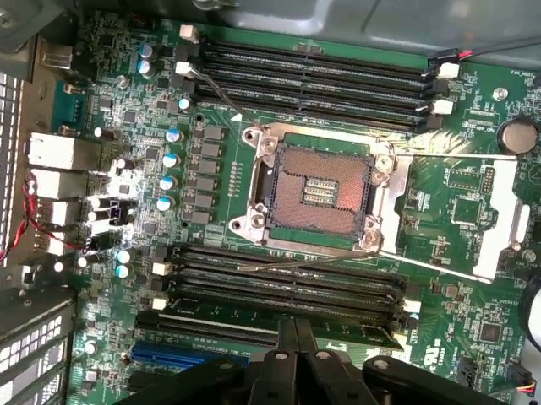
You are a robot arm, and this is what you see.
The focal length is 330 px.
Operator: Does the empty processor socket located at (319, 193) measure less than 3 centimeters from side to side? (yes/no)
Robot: No
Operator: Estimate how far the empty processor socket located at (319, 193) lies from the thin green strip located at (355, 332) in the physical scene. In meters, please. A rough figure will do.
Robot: ~0.08 meters
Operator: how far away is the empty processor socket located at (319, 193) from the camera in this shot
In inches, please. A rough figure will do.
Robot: I'd estimate 8 inches.
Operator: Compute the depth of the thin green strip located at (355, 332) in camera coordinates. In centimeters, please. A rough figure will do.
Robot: The depth is 19 centimeters.
